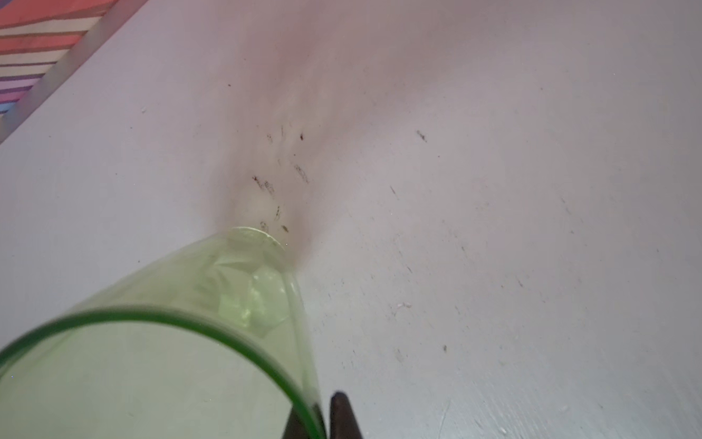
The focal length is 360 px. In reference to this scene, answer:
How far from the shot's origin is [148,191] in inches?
9.60

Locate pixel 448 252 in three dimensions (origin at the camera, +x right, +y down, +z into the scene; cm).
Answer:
(5.3, 1.7, 20.3)

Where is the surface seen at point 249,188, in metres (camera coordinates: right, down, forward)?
(-0.068, -0.019, 0.227)

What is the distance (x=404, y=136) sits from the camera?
206mm

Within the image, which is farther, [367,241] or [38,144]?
[38,144]

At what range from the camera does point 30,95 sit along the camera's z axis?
11.15 inches

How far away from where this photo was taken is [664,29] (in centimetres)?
18.0

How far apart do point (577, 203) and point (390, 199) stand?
9.3 centimetres

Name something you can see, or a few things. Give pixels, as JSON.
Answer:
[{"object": "tall yellow-green see-through tumbler", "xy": [136, 390]}]

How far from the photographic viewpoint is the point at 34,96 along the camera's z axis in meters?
0.282

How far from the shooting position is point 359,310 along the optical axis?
0.215 meters

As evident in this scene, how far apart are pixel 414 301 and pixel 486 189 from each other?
0.070 metres

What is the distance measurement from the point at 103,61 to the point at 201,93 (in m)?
0.092

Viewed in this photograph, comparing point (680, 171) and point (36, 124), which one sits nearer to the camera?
point (680, 171)

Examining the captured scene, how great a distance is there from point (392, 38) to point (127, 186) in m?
0.207

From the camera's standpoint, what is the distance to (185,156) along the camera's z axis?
236mm

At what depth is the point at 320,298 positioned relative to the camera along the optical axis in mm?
220
